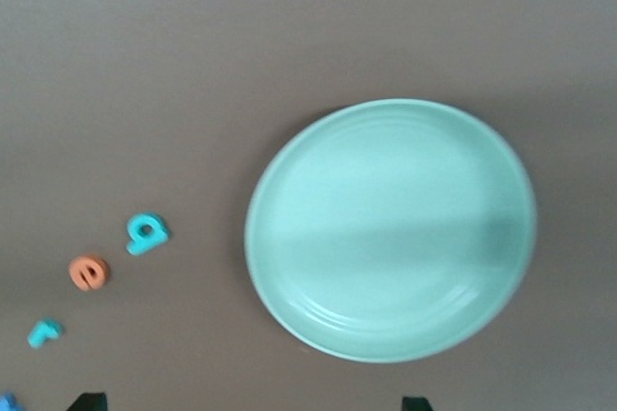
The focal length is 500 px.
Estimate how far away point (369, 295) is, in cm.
38.8
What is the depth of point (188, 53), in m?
0.33
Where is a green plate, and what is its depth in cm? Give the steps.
Position in the image: (389, 223)
Edge pixels: (246, 230), (533, 230)
Span in pixels = 533 - 246 = 287 px
Physical span ~ 19.9 cm
Depth = focal length * physical span / span in pixels = 500 * 19.9 / 287 = 34.7 cm
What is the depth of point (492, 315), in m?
0.37
